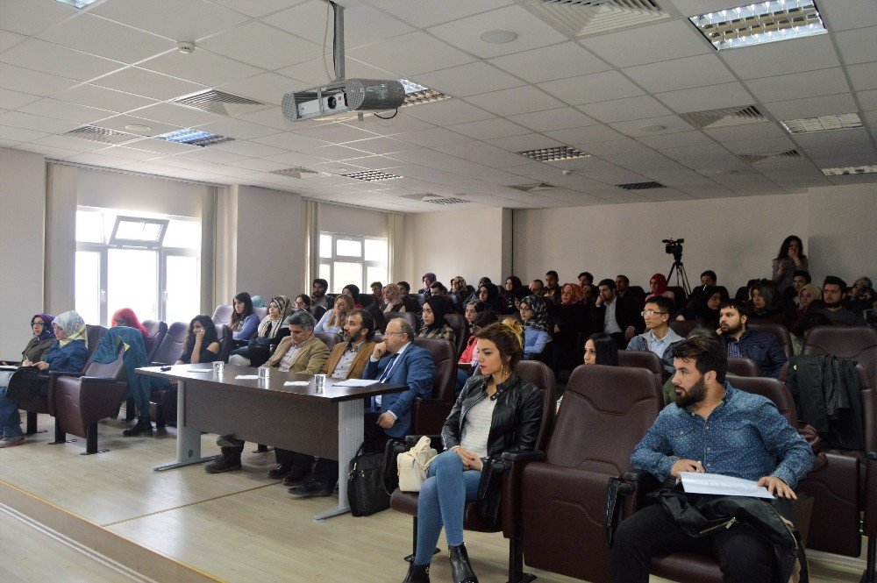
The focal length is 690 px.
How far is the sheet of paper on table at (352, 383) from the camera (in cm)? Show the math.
Opposite edges: (334, 382), (376, 383)
True span ≈ 25.8 cm
Span in the image = √((376 - 334)² + (383 - 382)²) = 42 px
Distance from the camera = focal length · true span / span in the image = 690 · 25.8 / 42 = 423.9 cm
